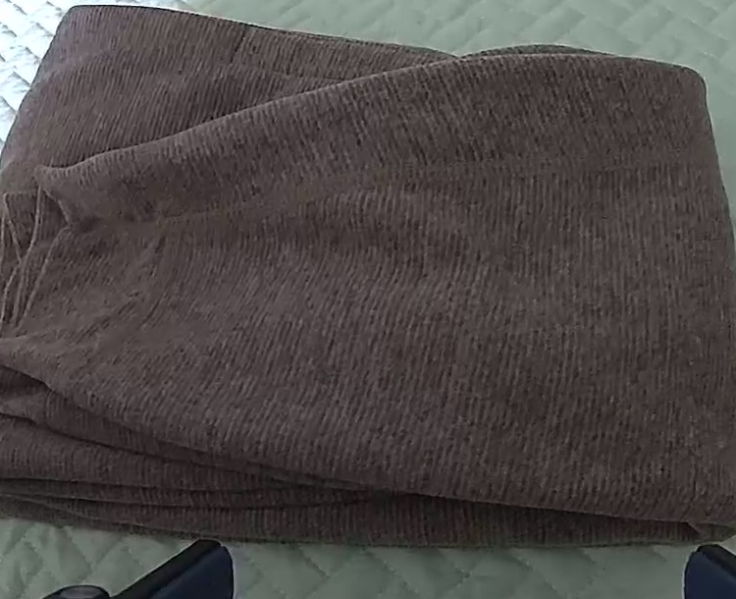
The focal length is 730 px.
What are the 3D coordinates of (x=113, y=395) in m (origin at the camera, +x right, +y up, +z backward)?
(-0.075, -0.026, -0.204)

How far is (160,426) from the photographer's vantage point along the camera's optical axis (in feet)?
0.65

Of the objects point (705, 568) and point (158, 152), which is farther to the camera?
point (158, 152)

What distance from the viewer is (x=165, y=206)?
0.24 metres

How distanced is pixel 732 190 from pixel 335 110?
0.15 metres

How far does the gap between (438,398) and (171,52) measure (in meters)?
0.17

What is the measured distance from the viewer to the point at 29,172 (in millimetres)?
262

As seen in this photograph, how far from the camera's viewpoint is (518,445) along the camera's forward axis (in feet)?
0.60

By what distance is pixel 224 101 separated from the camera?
26.1 cm

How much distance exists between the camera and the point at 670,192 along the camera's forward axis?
0.706 feet

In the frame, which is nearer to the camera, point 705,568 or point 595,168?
point 705,568

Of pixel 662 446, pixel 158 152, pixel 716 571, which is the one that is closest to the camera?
pixel 716 571

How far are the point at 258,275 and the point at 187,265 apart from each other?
2.9 cm

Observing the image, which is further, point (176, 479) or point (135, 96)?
point (135, 96)

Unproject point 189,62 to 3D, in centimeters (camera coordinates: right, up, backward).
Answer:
(-6.9, 9.1, -26.6)

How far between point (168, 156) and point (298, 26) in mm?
147

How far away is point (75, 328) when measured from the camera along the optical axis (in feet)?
0.76

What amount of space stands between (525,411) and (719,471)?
0.06 meters

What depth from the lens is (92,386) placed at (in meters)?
0.21

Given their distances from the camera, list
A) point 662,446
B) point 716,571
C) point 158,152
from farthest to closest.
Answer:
point 158,152, point 662,446, point 716,571

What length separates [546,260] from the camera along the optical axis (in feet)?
0.68

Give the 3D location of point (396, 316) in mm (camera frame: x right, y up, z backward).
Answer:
(8, -5, -201)

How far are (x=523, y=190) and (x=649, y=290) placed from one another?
0.05 metres
